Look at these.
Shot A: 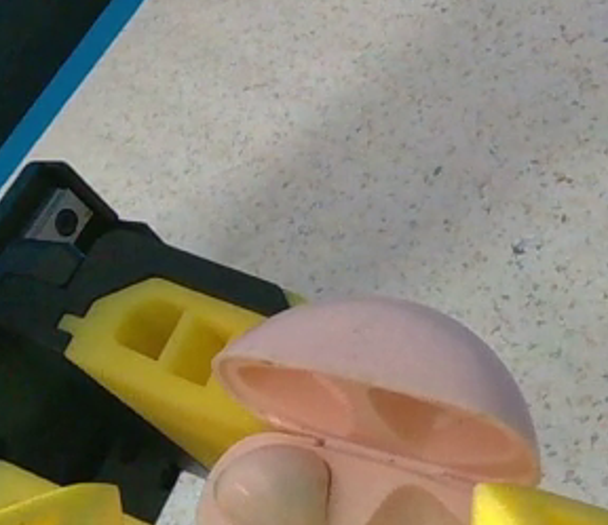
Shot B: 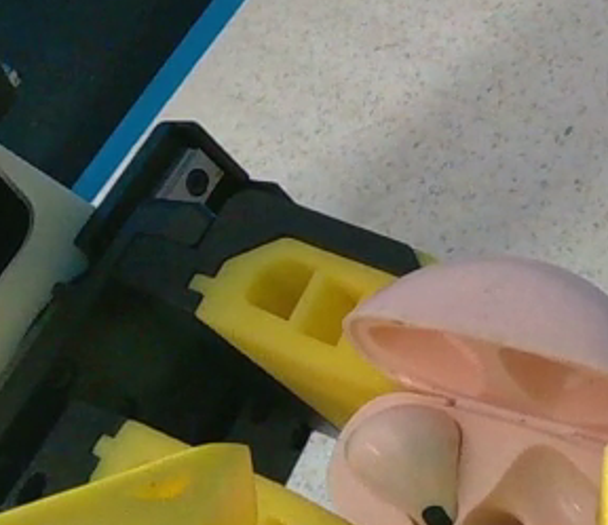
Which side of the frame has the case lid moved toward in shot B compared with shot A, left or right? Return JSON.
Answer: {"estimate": "right"}
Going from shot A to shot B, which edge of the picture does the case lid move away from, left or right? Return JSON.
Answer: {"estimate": "left"}
